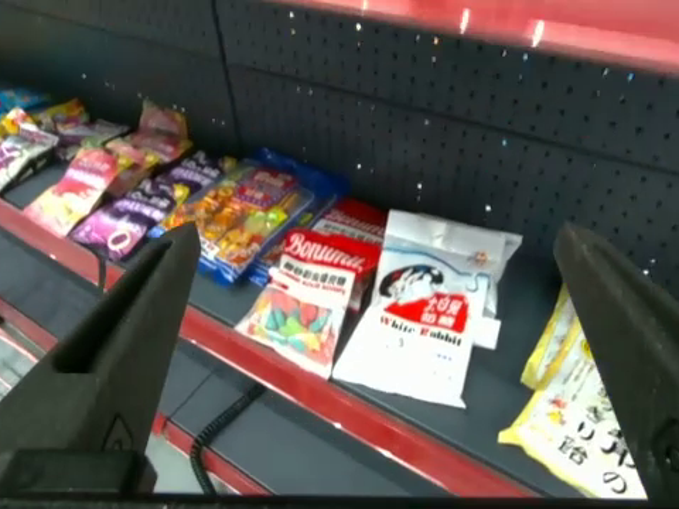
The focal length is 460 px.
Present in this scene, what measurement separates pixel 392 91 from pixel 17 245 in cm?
112.1

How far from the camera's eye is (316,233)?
612 millimetres

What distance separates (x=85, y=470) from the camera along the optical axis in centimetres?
6.2

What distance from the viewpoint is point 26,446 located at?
6.6 cm

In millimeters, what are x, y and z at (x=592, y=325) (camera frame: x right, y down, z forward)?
(60, 17, 110)

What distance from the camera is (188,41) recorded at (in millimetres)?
716

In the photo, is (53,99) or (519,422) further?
(53,99)

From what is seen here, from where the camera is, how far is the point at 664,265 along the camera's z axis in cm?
53.5

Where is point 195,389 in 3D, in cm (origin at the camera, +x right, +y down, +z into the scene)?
(-28.3, 26.8, 91.3)

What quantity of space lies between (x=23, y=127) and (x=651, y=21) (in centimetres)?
98.6

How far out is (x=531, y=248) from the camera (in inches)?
24.32

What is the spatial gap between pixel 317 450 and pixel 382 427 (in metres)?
0.393

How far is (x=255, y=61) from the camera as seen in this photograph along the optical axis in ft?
2.202

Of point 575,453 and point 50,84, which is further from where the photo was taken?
point 50,84

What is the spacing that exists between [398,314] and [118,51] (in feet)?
2.289

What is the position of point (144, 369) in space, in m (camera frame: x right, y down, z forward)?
(-0.039, 0.023, 0.093)

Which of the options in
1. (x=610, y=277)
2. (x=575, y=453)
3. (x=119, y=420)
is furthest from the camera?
(x=575, y=453)

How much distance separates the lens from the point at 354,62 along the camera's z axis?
58.9 centimetres

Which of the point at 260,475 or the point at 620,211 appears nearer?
the point at 620,211

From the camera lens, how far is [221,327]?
56.6 centimetres

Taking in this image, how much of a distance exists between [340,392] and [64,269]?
0.956 meters

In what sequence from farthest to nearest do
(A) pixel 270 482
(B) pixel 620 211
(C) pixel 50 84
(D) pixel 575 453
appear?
(C) pixel 50 84 > (A) pixel 270 482 > (B) pixel 620 211 > (D) pixel 575 453

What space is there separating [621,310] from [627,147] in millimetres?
476
